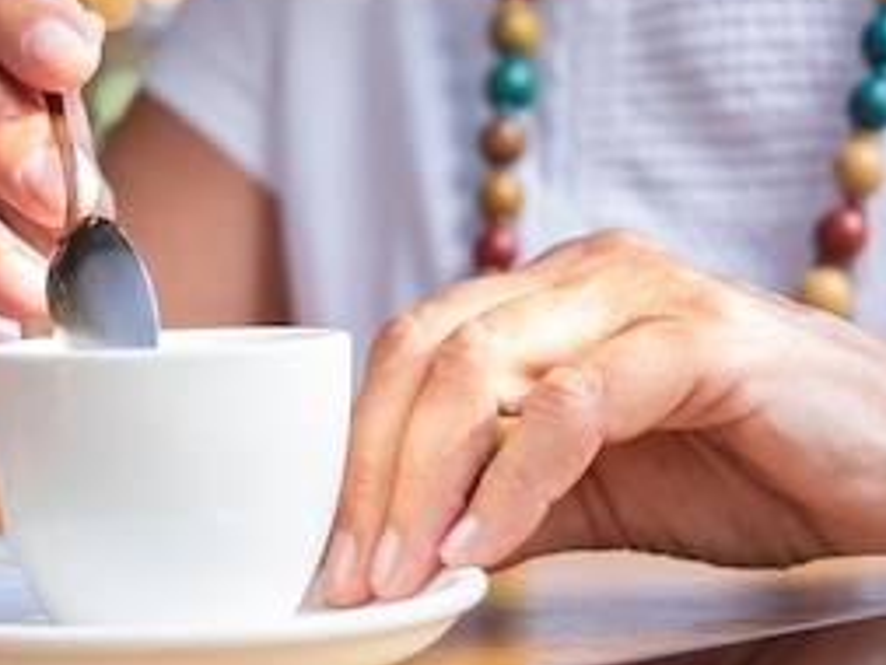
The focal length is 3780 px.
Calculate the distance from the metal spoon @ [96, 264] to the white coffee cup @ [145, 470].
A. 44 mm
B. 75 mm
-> B.
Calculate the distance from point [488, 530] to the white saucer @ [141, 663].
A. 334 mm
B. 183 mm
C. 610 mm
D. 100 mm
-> D.
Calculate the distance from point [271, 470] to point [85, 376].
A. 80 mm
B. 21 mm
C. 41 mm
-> C.
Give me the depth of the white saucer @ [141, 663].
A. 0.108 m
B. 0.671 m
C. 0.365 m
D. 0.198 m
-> B.
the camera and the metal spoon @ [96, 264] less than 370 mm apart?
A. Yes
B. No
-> B.
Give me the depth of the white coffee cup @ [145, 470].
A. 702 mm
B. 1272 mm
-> A.
